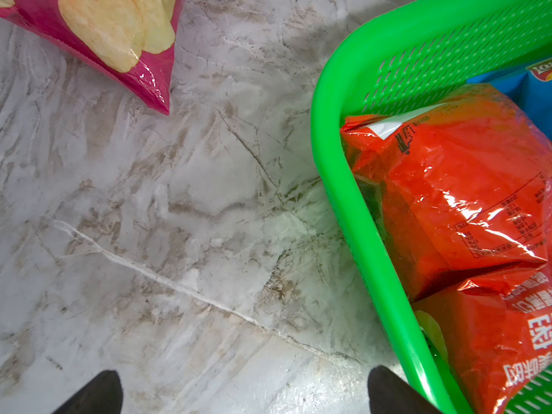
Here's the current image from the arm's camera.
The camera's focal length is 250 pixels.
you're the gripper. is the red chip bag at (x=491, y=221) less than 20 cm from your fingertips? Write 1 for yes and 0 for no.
1
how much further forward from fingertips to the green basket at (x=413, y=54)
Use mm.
approx. 134 mm
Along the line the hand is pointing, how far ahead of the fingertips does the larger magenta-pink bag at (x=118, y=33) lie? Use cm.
approx. 15.9 cm
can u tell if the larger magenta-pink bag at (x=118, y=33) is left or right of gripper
left
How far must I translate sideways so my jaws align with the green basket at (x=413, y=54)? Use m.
right 0.110 m
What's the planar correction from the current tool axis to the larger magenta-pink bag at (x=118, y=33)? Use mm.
left 89 mm, up 126 mm
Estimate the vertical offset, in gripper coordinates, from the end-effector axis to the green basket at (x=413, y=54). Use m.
up 0.112 m
